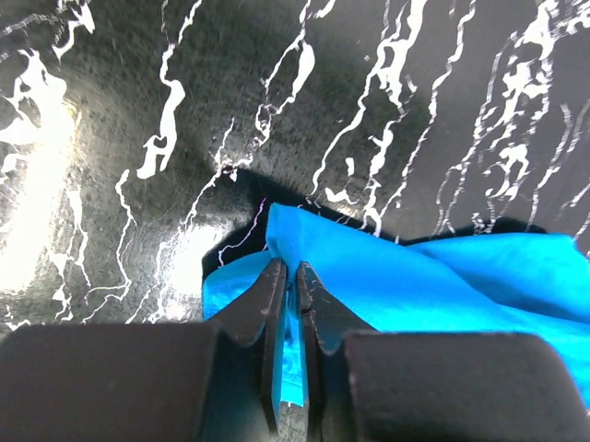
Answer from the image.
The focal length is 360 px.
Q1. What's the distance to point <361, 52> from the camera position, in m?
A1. 0.207 metres

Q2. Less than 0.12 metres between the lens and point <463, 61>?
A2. No

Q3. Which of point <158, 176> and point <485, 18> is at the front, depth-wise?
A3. Point <158, 176>

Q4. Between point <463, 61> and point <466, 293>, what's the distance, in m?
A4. 0.153 metres

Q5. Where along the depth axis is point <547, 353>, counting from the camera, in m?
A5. 0.033 metres

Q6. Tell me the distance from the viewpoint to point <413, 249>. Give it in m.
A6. 0.257 metres

